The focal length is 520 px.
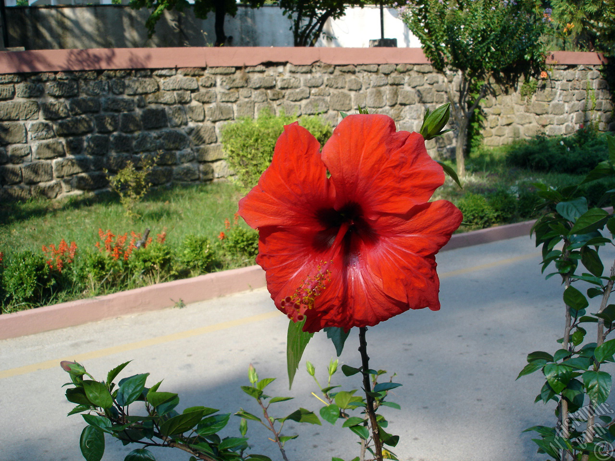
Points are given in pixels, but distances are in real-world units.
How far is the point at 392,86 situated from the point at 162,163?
514 cm

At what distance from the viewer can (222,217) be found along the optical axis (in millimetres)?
7320

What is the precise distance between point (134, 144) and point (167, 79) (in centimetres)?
125

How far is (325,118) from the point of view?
10312 mm

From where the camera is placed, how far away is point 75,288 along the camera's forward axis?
4961 millimetres

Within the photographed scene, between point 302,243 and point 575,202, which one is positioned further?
point 575,202

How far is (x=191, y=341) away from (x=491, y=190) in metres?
6.36

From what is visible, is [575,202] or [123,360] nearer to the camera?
[575,202]

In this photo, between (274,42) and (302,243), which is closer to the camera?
(302,243)

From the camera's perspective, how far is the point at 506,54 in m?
11.0

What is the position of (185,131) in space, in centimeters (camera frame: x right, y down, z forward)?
(-214, -174, 916)

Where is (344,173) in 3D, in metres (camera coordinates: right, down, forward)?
(0.06, -0.09, 0.79)

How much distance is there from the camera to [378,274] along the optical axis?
803 mm

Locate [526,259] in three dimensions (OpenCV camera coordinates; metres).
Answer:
(2.61, 0.34, 6.21)

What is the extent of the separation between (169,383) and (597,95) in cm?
1488

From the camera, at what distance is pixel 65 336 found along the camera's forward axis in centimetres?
449

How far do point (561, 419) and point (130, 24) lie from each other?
16.7m

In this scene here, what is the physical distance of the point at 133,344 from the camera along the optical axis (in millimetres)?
4250

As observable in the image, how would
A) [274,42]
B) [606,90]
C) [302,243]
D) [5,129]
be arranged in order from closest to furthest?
1. [302,243]
2. [5,129]
3. [606,90]
4. [274,42]

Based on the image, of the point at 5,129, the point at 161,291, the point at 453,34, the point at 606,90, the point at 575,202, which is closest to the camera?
the point at 575,202

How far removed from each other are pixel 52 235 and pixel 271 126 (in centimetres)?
365

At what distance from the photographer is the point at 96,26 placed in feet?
49.7

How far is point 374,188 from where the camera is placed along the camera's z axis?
788mm
